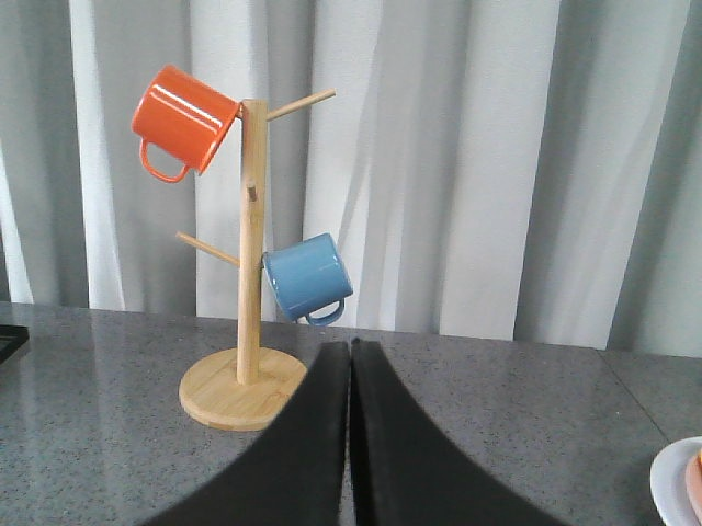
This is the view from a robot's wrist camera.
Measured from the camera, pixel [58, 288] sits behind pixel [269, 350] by 10.9 cm.
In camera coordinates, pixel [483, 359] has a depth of 65.1 cm.
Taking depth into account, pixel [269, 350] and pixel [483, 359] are 25.5 cm apart.
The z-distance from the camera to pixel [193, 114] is 43.2 cm.
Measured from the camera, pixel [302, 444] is 7.4 cm away.
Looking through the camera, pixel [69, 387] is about 53.9 cm away.
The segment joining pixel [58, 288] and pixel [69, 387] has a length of 22.8 cm.
